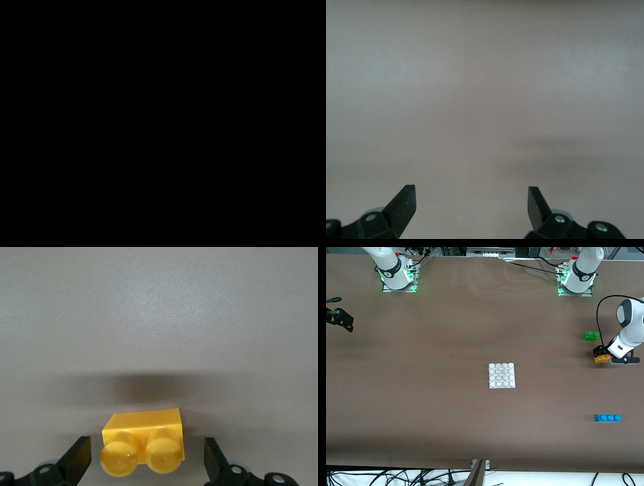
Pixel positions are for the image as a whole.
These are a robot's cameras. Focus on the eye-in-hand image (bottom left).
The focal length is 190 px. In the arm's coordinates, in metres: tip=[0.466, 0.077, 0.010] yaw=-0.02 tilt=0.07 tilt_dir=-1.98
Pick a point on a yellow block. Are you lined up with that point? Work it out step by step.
Yellow block: pixel (144, 441)
Going straight down, the gripper lands at: (148, 441)
Gap right in the image ≈ -0.001 m
Gap up in the image ≈ 0.011 m
Image right, in the arm's axes = (cos(yaw), sin(yaw)) = (cos(-0.02), sin(-0.02)) = (1.000, -0.020)
Image up, in the arm's axes = (-sin(yaw), cos(yaw)) = (0.020, 1.000)
Move = gap right * image right + gap up * image up = -0.001 * (1.000, -0.020) + 0.011 * (0.020, 1.000) = (-0.001, 0.011) m
New position = tip + move = (0.466, 0.077) + (-0.001, 0.011) = (0.465, 0.088) m
Distance to move = sqrt((-0.001)^2 + 0.011^2) = 0.011 m
Lined up (within 0.02 m)? 0.011 < 0.02, so yes
